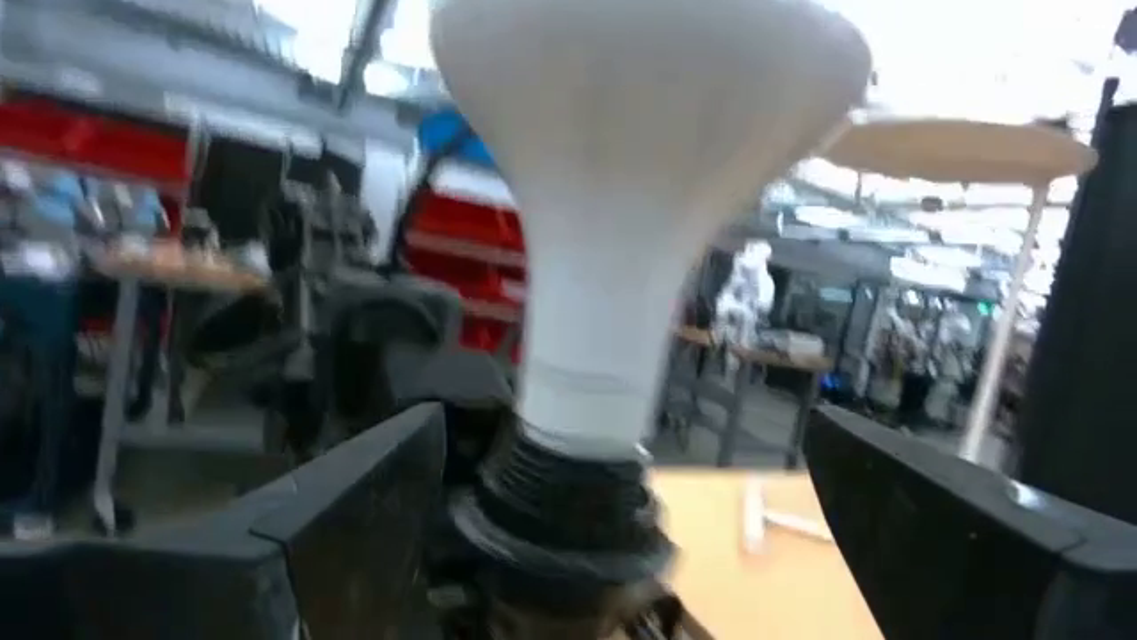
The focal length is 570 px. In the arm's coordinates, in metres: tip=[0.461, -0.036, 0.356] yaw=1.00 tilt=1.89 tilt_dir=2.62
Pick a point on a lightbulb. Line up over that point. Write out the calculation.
Lightbulb: pixel (645, 105)
Where the gripper would land: (627, 420)
Gap right in the picture ≈ -0.005 m, after correcting for the viewing angle (in raw pixels, the point is right of the landing spot)
Gap up in the picture ≈ 0.009 m
Picture right, in the arm's axes = (cos(yaw), sin(yaw)) = (cos(1.00), sin(1.00)) = (0.540, 0.841)
Picture up, in the arm's axes = (-sin(yaw), cos(yaw)) = (-0.841, 0.540)
Move = gap right × picture right + gap up × picture up = -0.005 × (0.540, 0.841) + 0.009 × (-0.841, 0.540) = (-0.010, 0.001) m
Goal = tip + move = (0.461, -0.036) + (-0.010, 0.001) = (0.451, -0.035) m
Length of the move = √((-0.010)² + 0.001²) = 0.010 m
Already lined up (within 0.02 m)? 0.010 < 0.02, so yes
